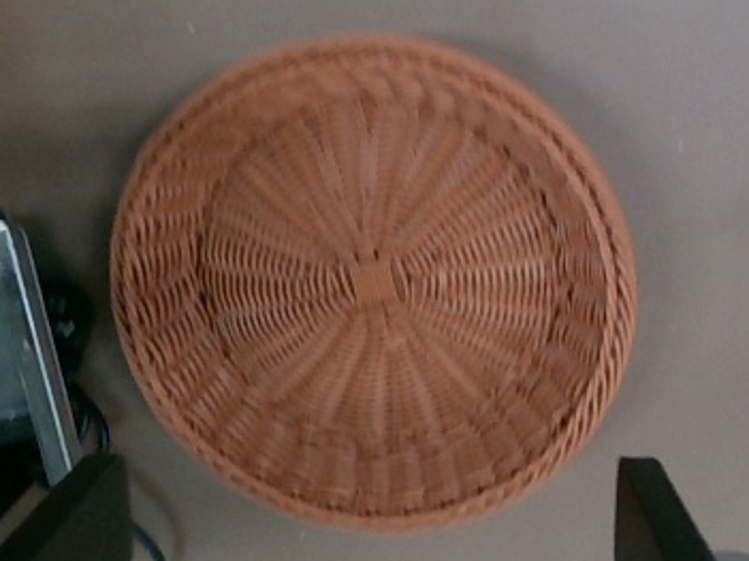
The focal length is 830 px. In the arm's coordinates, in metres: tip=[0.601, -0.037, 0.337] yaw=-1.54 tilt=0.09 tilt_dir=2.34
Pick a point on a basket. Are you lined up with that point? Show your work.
Basket: at (376, 261)
Where the gripper would land: (456, 166)
Error right in the picture: about -0.048 m
Error up in the picture: about -0.059 m
Picture right, in the arm's axes = (cos(yaw), sin(yaw)) = (cos(-1.54), sin(-1.54)) = (0.031, -1.000)
Picture up, in the arm's axes = (-sin(yaw), cos(yaw)) = (1.000, 0.031)
Move = error right * picture right + error up * picture up = -0.048 * (0.031, -1.000) + (-0.059) * (1.000, 0.031) = (-0.060, 0.046) m
Goal = tip + move = (0.601, -0.037) + (-0.060, 0.046) = (0.541, 0.009) m
Distance to move = sqrt((-0.060)^2 + 0.046^2) = 0.076 m
Lined up (within 0.02 m)? 0.076 >= 0.02, so no
